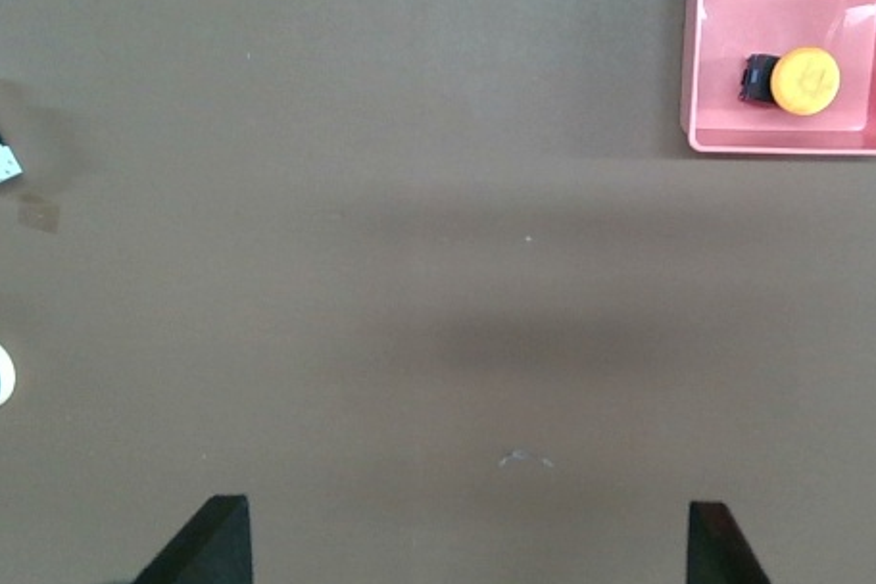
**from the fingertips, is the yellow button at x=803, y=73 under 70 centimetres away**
yes

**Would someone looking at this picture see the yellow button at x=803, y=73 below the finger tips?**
no

